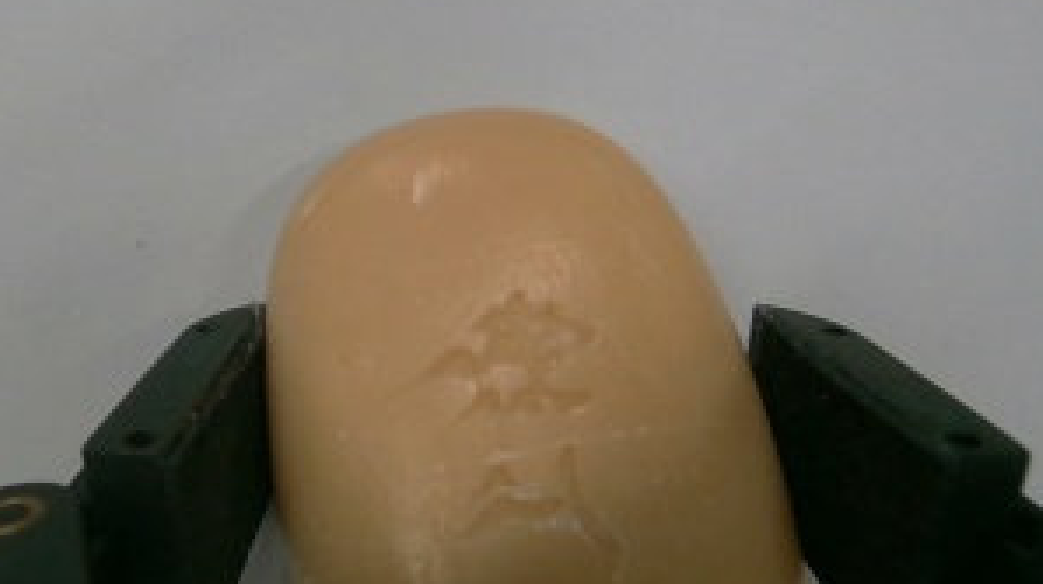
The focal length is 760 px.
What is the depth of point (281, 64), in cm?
12.3
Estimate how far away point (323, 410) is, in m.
0.074
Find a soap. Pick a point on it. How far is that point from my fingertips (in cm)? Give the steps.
Where the fingertips would meet: pixel (499, 358), depth ≈ 11.2 cm
Soap: pixel (530, 487), depth ≈ 6.7 cm
Ahead = object depth - fingertip depth = 6.7 - 11.2 = -4.5 cm
Right of the fingertips ≈ -0.2 cm
Down from the fingertips ≈ 0.9 cm
Total distance = √(ahead² + right² + down²) = √((-4.5)² + (-0.2)² + 0.9²) = 4.6 cm
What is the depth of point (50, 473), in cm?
10.4
